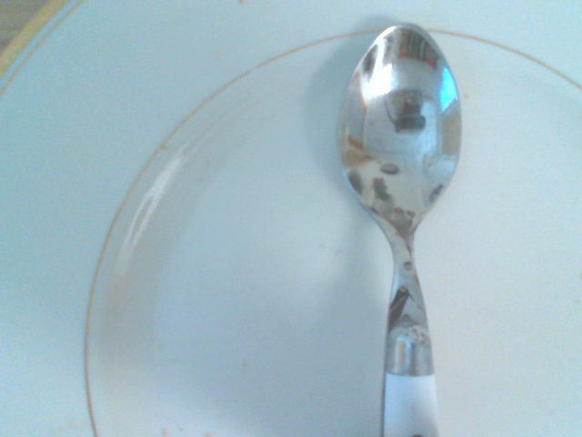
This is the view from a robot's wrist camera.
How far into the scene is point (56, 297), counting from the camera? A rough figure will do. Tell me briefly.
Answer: About 16 centimetres.
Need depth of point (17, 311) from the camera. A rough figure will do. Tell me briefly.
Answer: 16 centimetres or so.
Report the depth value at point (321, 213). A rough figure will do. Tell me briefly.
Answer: Depth: 17 centimetres.
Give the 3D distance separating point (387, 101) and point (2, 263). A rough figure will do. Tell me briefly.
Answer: Approximately 12 centimetres.
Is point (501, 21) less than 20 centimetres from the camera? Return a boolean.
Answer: true
